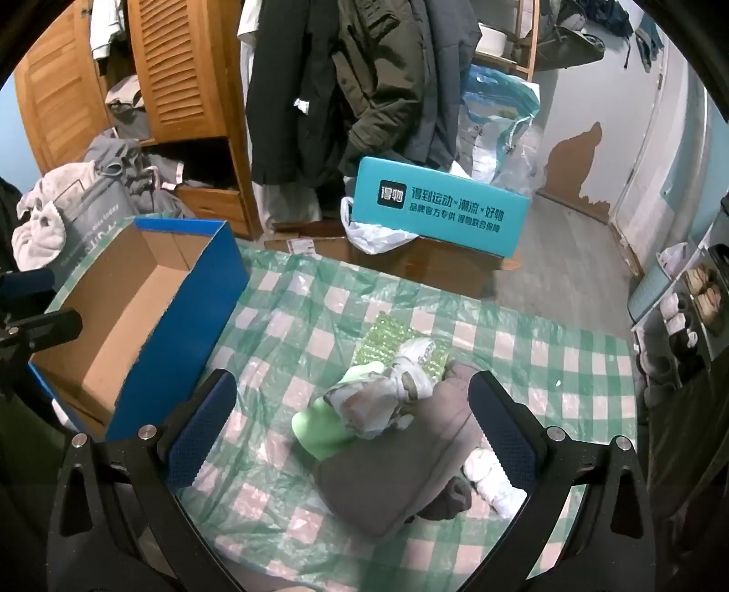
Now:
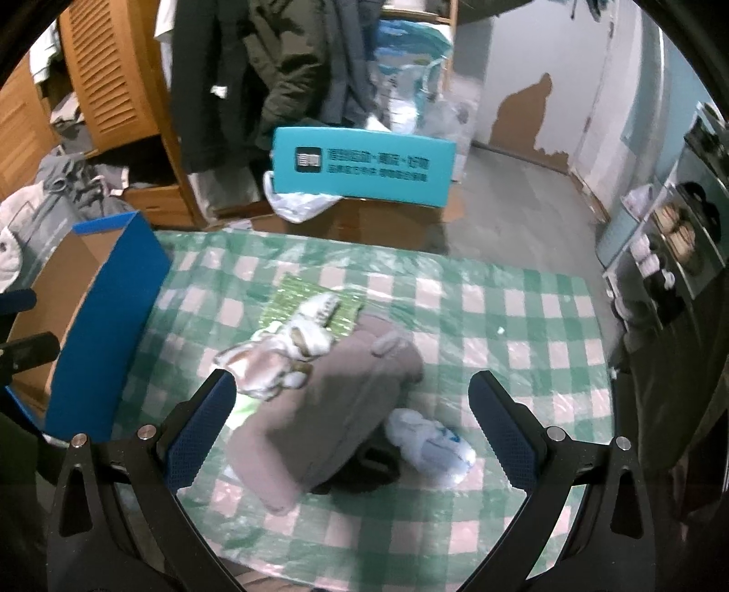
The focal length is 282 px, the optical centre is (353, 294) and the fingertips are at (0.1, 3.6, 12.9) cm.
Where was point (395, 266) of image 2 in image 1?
[478, 317]
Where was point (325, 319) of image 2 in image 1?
[423, 364]
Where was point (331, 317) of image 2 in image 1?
[427, 362]
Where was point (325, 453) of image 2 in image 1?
[421, 486]
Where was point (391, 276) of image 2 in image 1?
[474, 326]
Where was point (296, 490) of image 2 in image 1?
[397, 519]
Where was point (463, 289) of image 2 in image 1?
[532, 345]
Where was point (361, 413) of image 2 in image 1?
[455, 453]
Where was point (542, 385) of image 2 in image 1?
[585, 433]
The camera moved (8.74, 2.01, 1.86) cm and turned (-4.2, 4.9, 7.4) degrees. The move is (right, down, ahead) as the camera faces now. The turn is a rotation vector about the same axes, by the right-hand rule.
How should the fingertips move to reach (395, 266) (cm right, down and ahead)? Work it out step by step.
Same point in image 1: (478, 317)
Lens distortion: too large to triangulate
Depth ≈ 34.8 cm
Right of the camera ≈ 5.3 cm
Down from the camera ≈ -3.6 cm
From the fingertips = (right, down, depth) − fingertips = (5.3, -3.6, 34.8) − (0.1, 3.6, 12.9) = (5.2, -7.2, 21.9) cm
Between the fingers? no
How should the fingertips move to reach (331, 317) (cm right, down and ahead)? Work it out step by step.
Same point in image 1: (427, 362)
Lens distortion: small
Corrected for the turn = (427, 362) rotated by (4.2, -4.9, -7.4) degrees = (407, 331)
Shift in x = 407 − 331 = 76 px
Pixels from centre = 407 − 353 = 54 px
Depth = (focal length × move right − pixels from centre × move ahead) ÷ shift = (282 × 8.74 − 54 × 1.86) ÷ 76 = (2464.68 − 100.44) ÷ 76 = 2364.24 ÷ 76 = 31.1 cm
Right of the camera = (x − centre x) × depth ÷ focal length = (331 − 353) × 31.1 ÷ 282 = -2.4 cm
Down from the camera = (y − centre y) × depth ÷ focal length = (317 − 294) × 31.1 ÷ 282 = 2.5 cm
From the fingertips = (right, down, depth) − fingertips = (-2.4, 2.5, 31.1) − (0.1, 3.6, 12.9) = (-2.5, -1.1, 18.2) cm
Between the fingers? no
